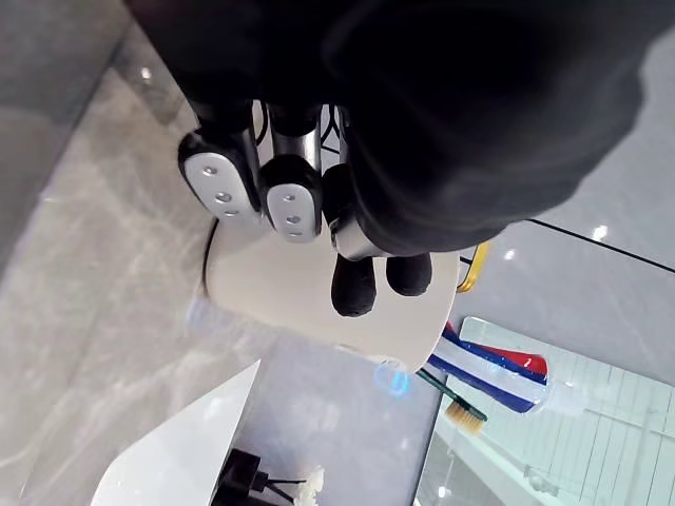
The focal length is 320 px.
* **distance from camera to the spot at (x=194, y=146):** 8.0 cm
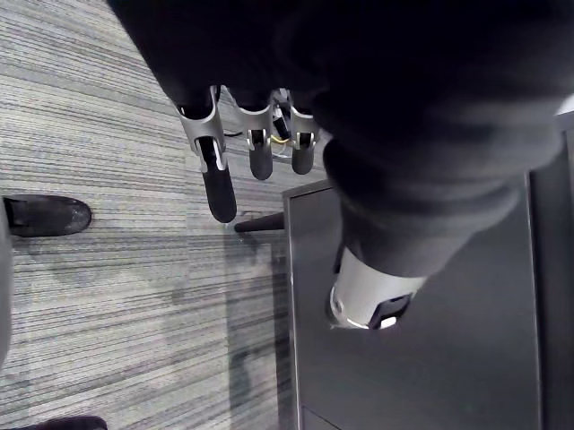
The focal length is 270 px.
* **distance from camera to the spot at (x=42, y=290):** 42.7 cm
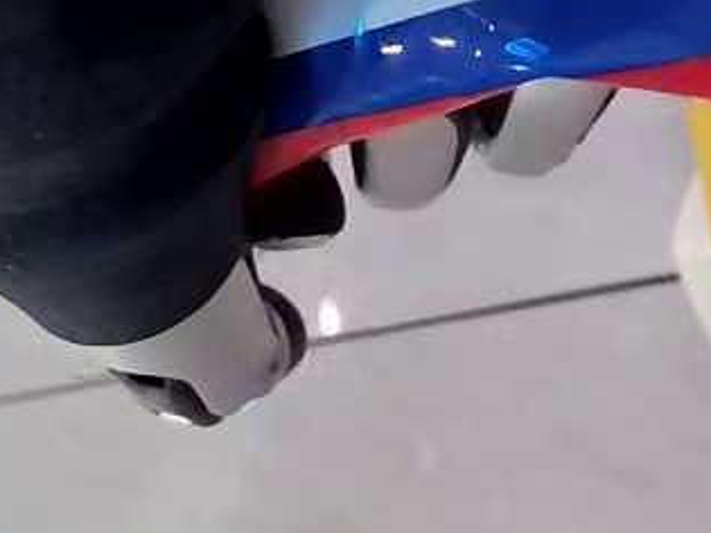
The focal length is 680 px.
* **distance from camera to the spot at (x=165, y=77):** 6.1 cm
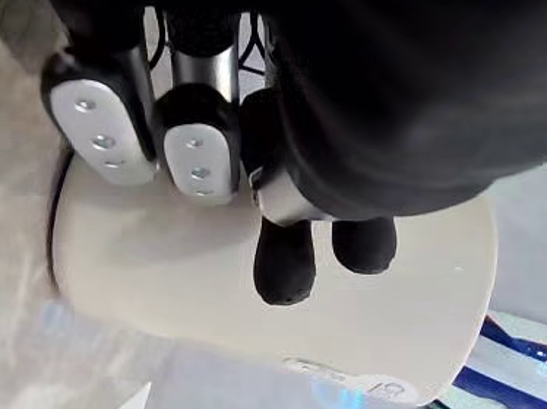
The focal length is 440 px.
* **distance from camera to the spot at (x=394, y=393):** 14.3 cm
